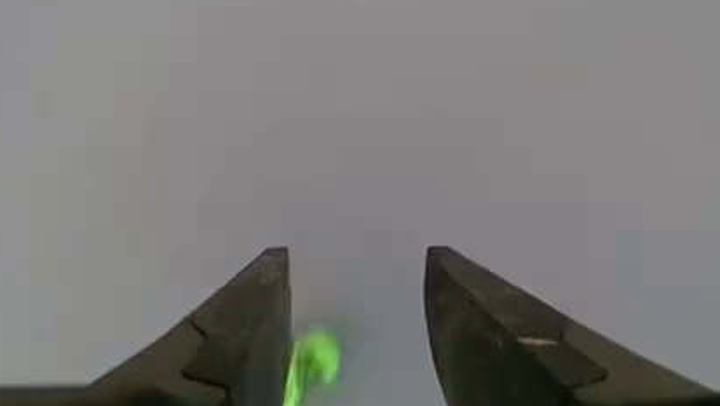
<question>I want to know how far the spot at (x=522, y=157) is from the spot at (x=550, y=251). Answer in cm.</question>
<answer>~2.7 centimeters.</answer>
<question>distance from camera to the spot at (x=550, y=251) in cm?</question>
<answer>~16.0 centimeters.</answer>
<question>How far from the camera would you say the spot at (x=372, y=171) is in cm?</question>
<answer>~15.7 centimeters.</answer>
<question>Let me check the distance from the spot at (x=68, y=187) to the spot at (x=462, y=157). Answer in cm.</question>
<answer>~11.2 centimeters.</answer>
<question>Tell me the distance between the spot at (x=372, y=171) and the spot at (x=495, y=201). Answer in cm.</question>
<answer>~3.5 centimeters.</answer>
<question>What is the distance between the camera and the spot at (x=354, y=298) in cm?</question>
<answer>~16.0 centimeters.</answer>
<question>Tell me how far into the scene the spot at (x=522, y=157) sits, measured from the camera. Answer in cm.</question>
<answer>~15.8 centimeters.</answer>
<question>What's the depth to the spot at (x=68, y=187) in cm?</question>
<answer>~15.6 centimeters.</answer>
